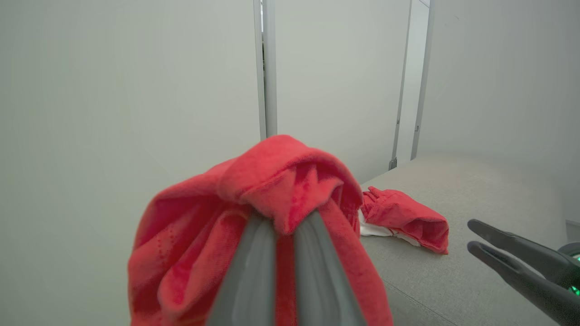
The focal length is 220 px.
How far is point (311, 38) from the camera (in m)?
0.805
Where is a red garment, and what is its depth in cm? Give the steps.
Location: (393, 212)
Opposite edges: (401, 232), (415, 201)
Size in the image = √((415 − 401)² + (232 − 201)²) = 34 px
Physical size ≈ 7.2 cm
Depth = focal length × physical size / size in the image = 220 × 7.2 / 34 = 46.6 cm
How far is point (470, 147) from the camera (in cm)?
109.2
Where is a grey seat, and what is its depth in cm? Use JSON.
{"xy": [446, 290], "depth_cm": 37.6}
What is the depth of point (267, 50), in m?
0.700
